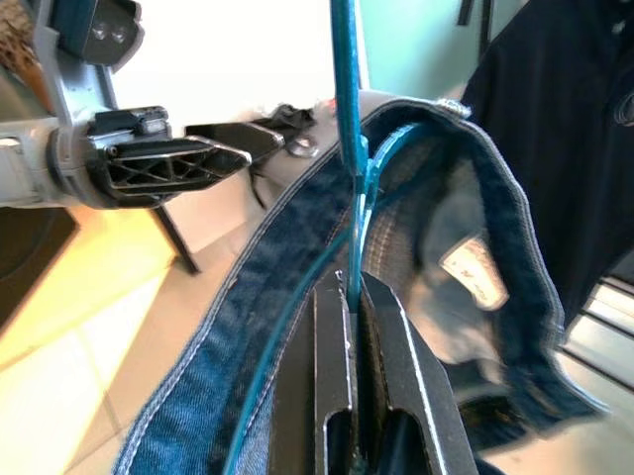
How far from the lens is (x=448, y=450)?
0.198 ft

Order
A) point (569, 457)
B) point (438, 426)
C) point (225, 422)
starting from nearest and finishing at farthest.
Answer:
point (438, 426) → point (225, 422) → point (569, 457)

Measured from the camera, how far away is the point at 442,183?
154 millimetres

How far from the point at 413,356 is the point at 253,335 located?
8.8 centimetres

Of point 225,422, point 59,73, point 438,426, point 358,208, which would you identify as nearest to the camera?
point 438,426

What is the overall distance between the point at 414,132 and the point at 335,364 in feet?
0.314

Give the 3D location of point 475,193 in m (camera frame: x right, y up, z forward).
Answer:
(0.060, 0.015, 0.151)

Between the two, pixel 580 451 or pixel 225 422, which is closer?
pixel 225 422

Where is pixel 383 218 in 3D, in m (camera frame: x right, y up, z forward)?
(0.026, 0.006, 0.156)

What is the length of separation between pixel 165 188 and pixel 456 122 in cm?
16.0

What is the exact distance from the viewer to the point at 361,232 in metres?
0.096

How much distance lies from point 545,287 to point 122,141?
8.78 inches

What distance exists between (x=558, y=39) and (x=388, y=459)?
1.447 feet

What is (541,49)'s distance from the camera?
0.379m

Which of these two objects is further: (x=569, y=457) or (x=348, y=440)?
(x=569, y=457)

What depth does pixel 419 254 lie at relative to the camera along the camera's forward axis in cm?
16.6

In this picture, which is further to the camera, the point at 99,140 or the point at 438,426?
the point at 99,140

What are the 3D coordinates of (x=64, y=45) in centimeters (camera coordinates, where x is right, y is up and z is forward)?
(-13.0, 9.7, 20.6)

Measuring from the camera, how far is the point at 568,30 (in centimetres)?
37.7

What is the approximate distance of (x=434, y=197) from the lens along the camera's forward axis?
0.155 metres

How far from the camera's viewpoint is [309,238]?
16.1 centimetres

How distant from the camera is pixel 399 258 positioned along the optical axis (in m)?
0.164

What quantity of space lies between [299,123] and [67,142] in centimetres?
83.6
